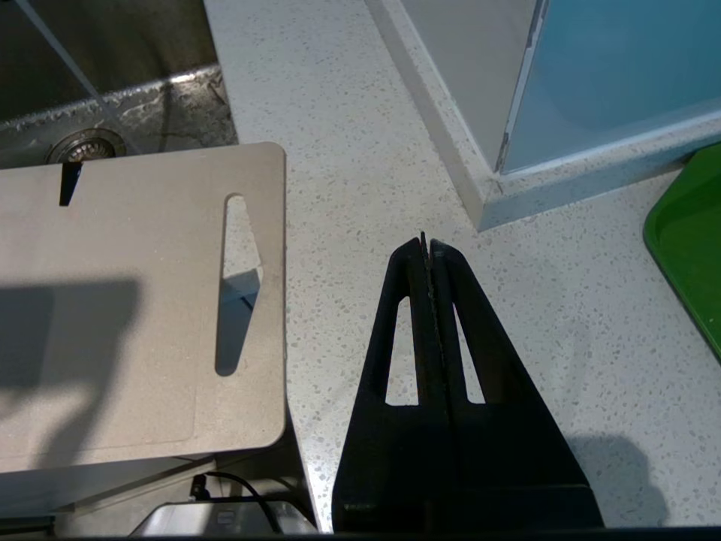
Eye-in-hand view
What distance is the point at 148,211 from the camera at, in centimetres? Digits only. 39.5
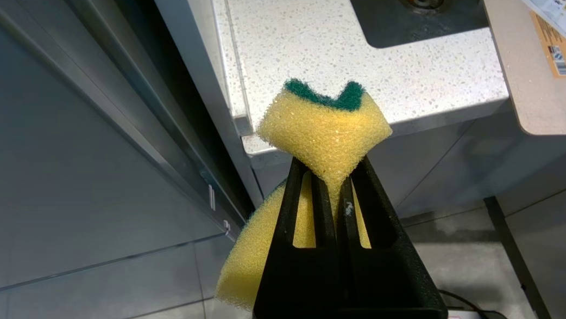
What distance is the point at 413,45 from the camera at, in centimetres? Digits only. 40.2
